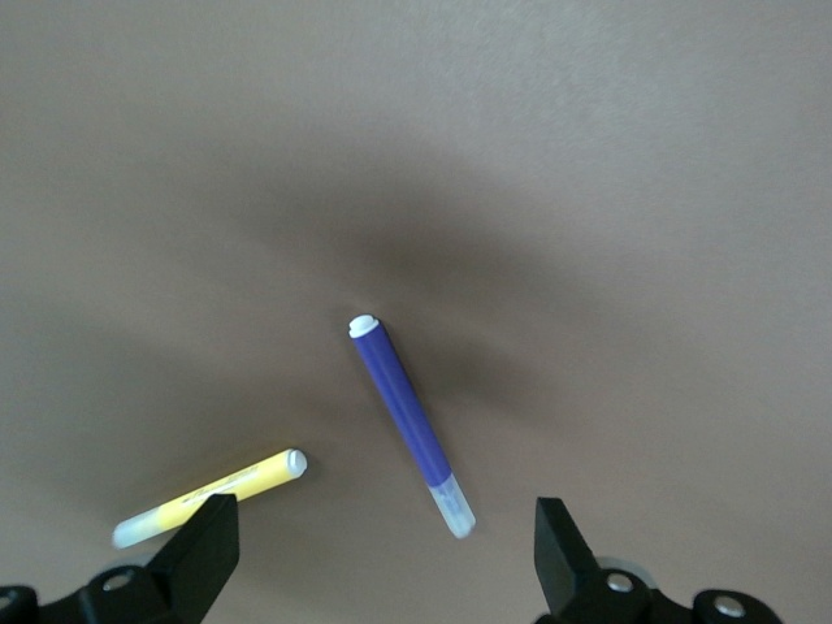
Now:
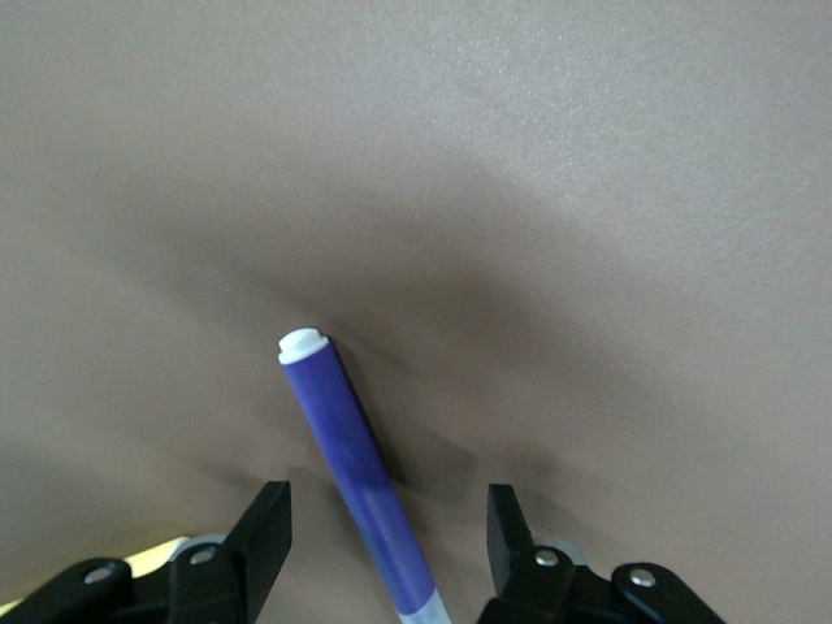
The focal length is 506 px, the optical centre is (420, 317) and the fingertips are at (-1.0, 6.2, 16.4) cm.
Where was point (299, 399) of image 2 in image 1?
[364, 360]
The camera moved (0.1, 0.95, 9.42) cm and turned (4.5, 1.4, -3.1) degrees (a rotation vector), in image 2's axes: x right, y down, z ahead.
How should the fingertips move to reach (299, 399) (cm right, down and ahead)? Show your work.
In image 1: (364, 360)
Lens distortion: small
Without the rotation = (364, 360) rotated by (-4.5, -1.4, 3.1) degrees = (347, 397)
Disparity in x = 347 - 299 = 48 px
Pixels from centre = 347 - 420 = -73 px
Depth = (focal length × move right - pixels from centre × move ahead) / disparity = (506 × 0.1 - (-73) × 9.42) / 48 = (50.6 - (-687.66)) / 48 = 738.26 / 48 = 15.4 cm
Right of the camera = (x - centre x) × depth / focal length = (299 - 420) × 15.4 / 506 = -3.7 cm
Down from the camera = (y - centre y) × depth / focal length = (399 - 317) × 15.4 / 506 = 2.5 cm
Offset = (right, down, depth) - fingertips = (-3.7, 2.5, 15.4) - (-1.0, 6.2, 16.4) = (-2.7, -3.7, -1.0) cm
Between the fingers? no
